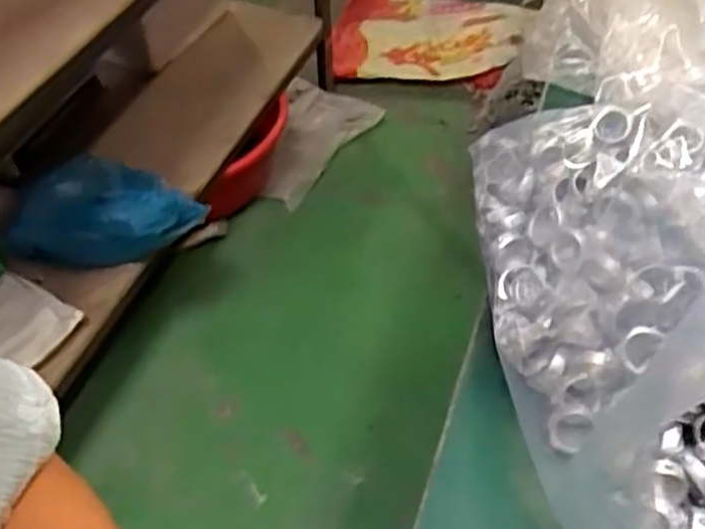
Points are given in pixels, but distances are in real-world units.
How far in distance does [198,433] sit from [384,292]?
15.46 inches

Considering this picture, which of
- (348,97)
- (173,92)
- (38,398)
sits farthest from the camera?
(348,97)

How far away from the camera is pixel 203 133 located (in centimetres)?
143.5

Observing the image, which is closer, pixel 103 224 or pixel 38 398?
pixel 38 398

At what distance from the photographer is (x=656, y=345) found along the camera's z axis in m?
0.43

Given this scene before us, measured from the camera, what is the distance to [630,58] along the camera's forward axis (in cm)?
62.6

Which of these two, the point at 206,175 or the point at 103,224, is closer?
the point at 103,224

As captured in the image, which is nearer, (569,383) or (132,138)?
(569,383)

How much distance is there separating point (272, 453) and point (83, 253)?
1.374ft

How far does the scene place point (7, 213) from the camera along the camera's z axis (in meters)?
1.31

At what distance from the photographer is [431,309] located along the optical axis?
132.6cm

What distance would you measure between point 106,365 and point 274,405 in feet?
0.96

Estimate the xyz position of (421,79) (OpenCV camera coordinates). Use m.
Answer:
(0.150, -0.401, 1.736)

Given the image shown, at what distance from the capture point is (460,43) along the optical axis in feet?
5.70

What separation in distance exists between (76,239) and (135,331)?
0.810 ft

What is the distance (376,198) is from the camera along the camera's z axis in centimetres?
150.3

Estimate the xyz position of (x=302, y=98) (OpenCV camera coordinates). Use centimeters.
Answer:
(-10.6, -34.9, 166.8)

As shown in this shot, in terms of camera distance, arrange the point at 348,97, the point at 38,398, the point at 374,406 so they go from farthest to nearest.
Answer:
the point at 348,97 > the point at 374,406 > the point at 38,398

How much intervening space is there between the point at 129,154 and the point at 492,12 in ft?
2.83

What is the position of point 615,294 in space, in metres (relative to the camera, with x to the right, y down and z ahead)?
(0.146, 0.016, 0.446)

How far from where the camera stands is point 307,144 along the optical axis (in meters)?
1.65

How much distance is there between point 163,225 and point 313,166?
0.49 metres

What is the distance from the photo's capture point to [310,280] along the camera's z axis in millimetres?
1418
